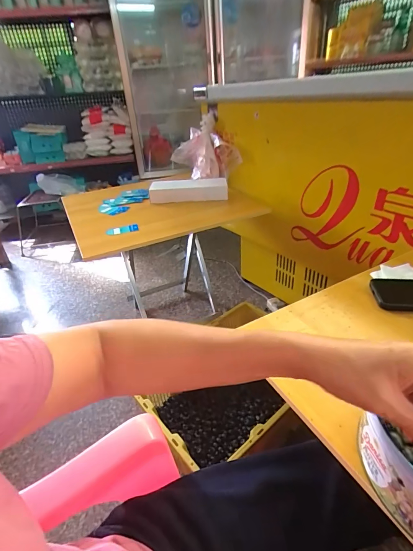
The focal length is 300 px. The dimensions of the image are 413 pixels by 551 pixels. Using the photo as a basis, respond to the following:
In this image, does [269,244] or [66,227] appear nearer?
[269,244]

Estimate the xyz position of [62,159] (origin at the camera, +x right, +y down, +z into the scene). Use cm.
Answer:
(-107.4, -86.0, 226.3)

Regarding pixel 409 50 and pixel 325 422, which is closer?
pixel 325 422

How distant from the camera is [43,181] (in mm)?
2135

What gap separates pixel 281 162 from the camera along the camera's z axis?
3.609 ft

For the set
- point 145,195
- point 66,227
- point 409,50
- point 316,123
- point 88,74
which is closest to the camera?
point 316,123

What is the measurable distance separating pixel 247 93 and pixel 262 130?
13.8 centimetres

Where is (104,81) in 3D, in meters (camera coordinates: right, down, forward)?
(-0.685, -1.305, 2.039)

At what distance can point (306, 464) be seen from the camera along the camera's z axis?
1.391ft

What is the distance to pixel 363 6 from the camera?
172.9 cm

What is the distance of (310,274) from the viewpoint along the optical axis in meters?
1.170

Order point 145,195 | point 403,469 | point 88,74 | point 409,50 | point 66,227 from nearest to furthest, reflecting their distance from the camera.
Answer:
1. point 403,469
2. point 145,195
3. point 409,50
4. point 88,74
5. point 66,227

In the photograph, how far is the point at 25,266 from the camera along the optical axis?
1.857 meters

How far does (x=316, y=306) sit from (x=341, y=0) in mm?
2080

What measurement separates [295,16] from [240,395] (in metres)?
2.496

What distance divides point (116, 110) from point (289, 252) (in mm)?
1665

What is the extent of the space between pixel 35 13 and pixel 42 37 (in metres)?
0.127

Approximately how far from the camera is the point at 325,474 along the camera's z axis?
41.1 cm

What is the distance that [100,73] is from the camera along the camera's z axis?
2050 millimetres

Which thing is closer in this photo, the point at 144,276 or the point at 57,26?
the point at 144,276

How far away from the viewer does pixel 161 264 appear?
174.9cm

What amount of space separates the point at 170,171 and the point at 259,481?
1911 mm

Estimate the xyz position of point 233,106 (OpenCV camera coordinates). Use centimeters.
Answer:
(9.1, -57.2, 102.7)
